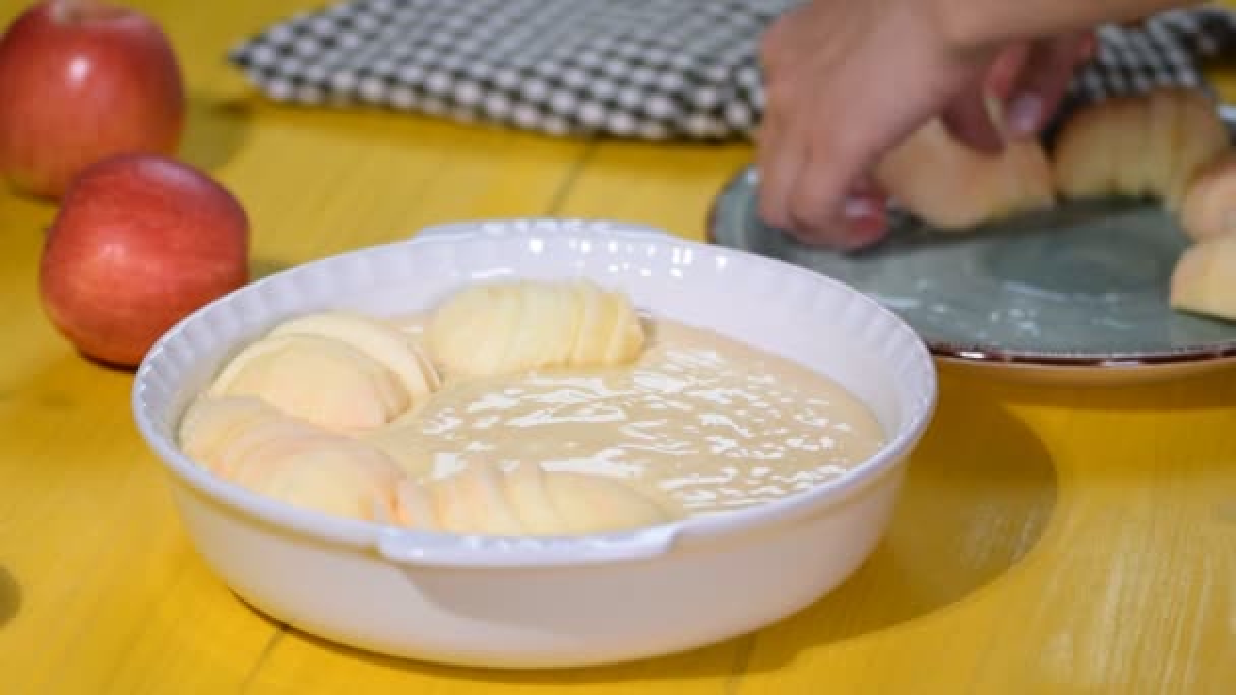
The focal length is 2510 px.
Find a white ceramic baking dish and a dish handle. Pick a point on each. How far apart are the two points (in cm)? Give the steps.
White ceramic baking dish: at (584, 567), depth: about 74.7 cm
Dish handle: at (523, 549), depth: about 74.2 cm
Gap in the image plane: about 1.9 cm
Depth gap = 74.7 - 74.2 = 0.5 cm
Straight-line distance = sqrt(gap in the image plane^2 + depth gap^2) = sqrt(1.9^2 + 0.5^2) = 2.0 cm
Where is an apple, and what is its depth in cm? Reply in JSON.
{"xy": [139, 253], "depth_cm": 98.6}
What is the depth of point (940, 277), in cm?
104.6
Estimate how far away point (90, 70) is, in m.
1.150
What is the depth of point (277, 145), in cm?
123.7
